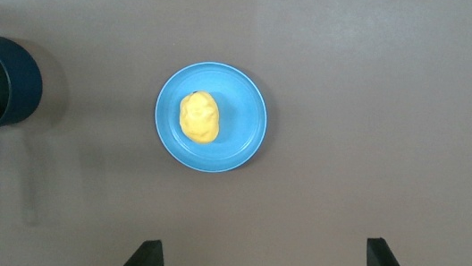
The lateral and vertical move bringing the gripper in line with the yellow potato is 13.2 cm to the left and 2.8 cm up.
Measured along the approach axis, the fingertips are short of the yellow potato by 42.0 cm.
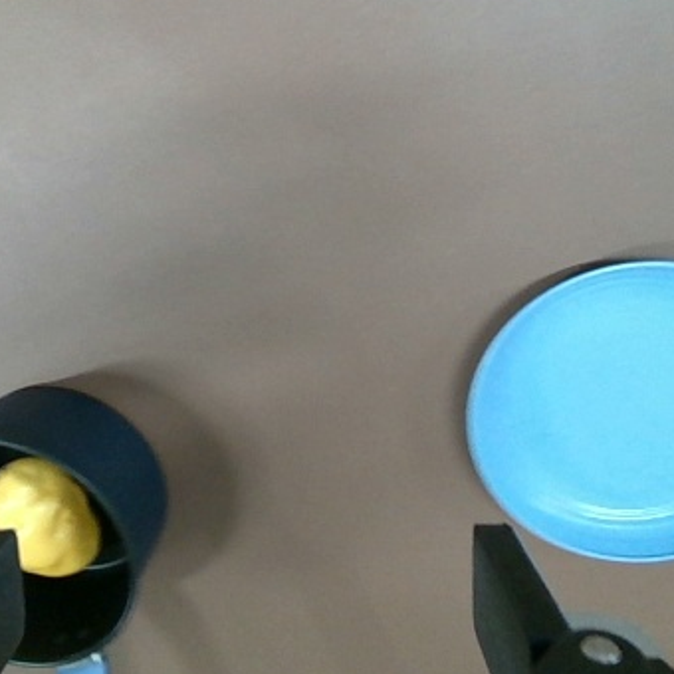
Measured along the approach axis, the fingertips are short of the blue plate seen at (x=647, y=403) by 29.2 cm.
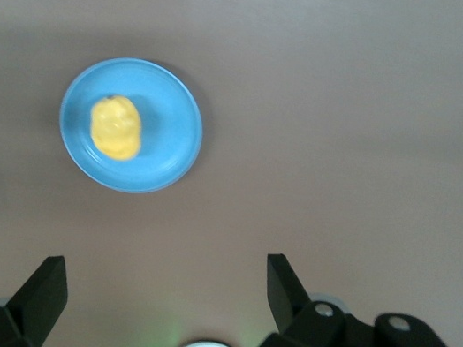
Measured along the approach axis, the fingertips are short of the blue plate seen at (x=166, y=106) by 32.5 cm.
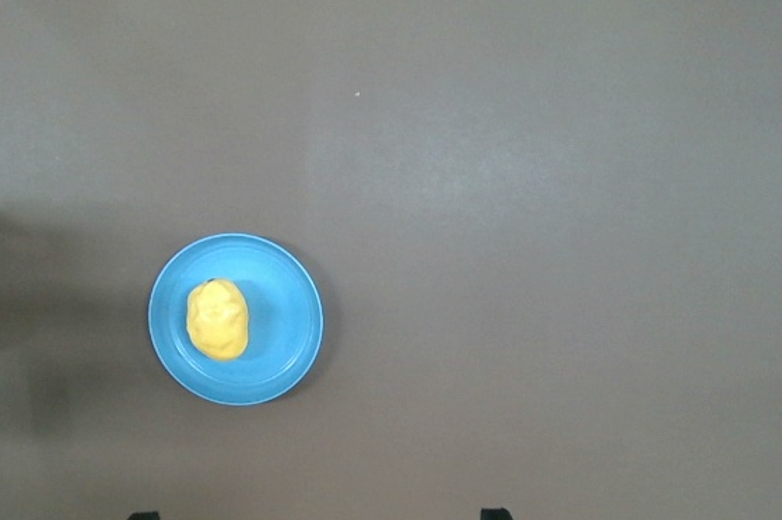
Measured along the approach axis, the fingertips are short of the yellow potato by 41.9 cm.
